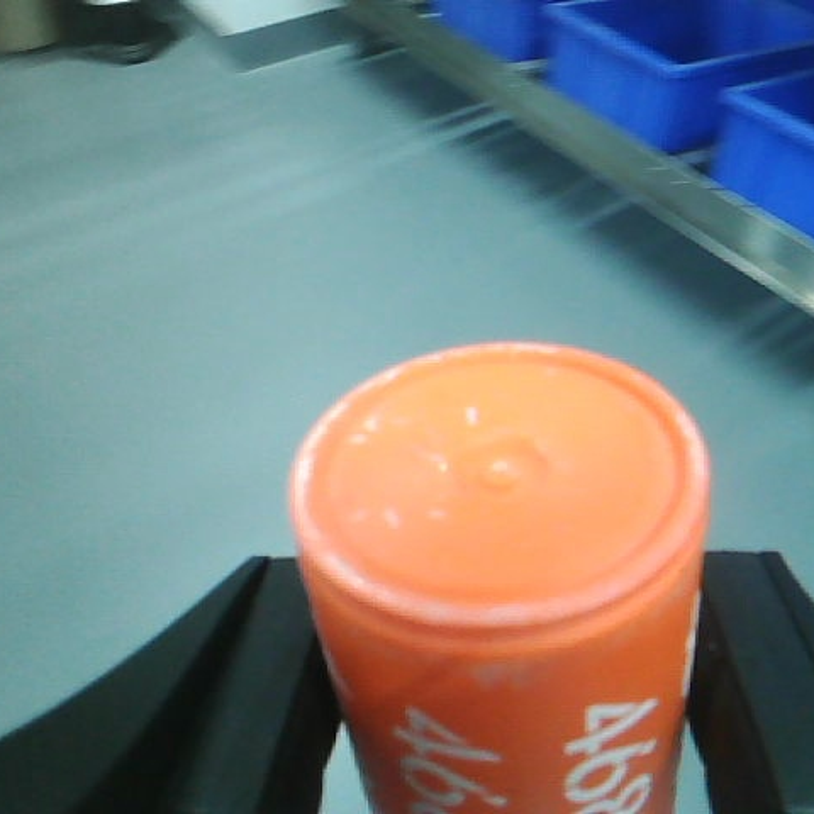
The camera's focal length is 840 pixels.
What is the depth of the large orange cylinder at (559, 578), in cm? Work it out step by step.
Real size ≈ 4.5 cm
Edges: (302, 578), (701, 578)
Size in the image = 701 - 302 = 399 px
Distance = focal length * real size / size in the image = 840 * 4.5 / 399 = 9.5 cm
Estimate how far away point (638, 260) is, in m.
1.857
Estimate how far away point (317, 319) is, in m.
1.714
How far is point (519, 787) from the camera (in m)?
0.095
